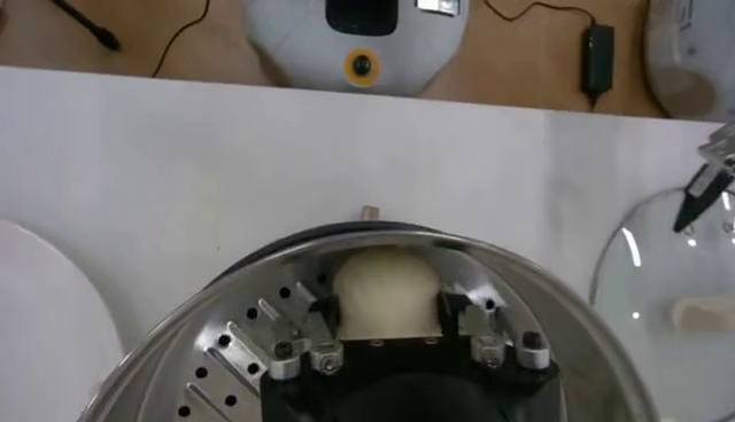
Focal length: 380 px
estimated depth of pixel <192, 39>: 1072 millimeters
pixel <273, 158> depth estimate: 374 millimeters
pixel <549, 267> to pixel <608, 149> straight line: 156 millimeters
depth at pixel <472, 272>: 255 millimeters
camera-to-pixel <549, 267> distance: 426 millimeters
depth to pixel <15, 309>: 337 millimeters
